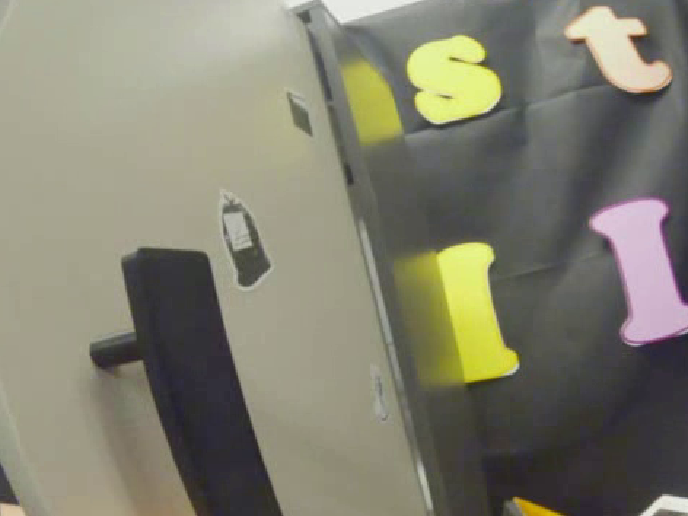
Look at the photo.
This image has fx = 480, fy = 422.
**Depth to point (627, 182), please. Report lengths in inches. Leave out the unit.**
32

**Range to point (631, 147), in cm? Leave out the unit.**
82

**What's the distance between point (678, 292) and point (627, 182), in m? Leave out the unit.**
0.27

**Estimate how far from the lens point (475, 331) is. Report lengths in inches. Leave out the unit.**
34

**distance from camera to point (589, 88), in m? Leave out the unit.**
0.88

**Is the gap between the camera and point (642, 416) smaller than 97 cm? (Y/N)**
Y.

